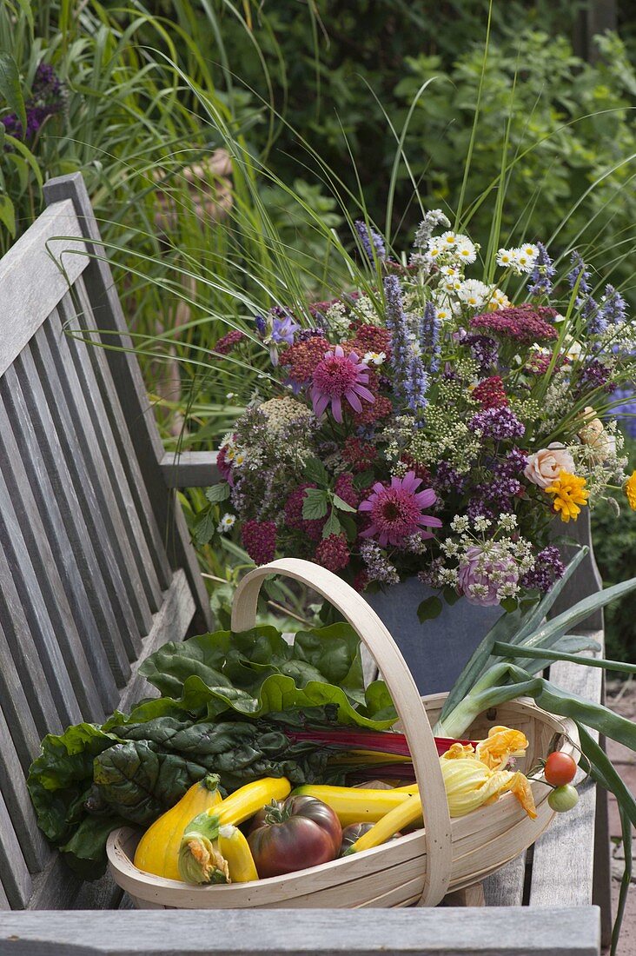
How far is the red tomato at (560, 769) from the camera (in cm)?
248.8
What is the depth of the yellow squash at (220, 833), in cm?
240.6
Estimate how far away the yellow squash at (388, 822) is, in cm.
248.4
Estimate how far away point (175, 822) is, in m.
2.498
